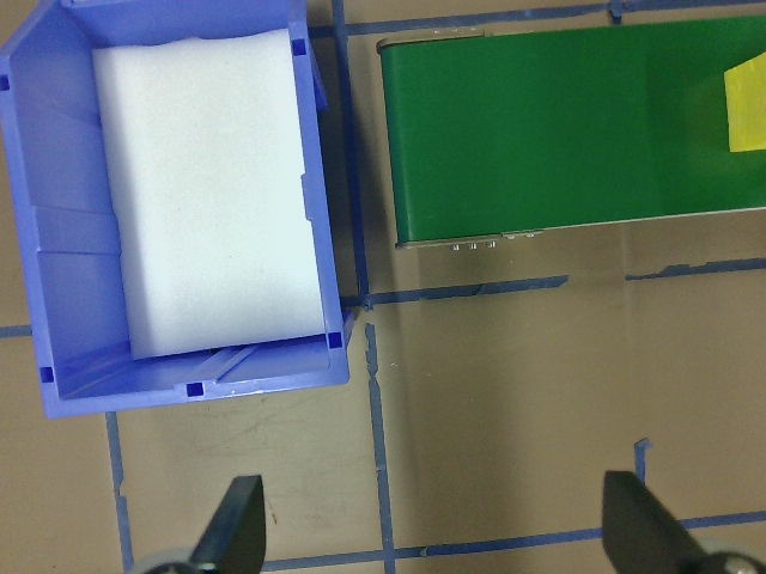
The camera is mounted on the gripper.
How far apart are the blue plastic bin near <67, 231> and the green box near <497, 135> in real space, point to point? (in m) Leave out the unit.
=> 0.321
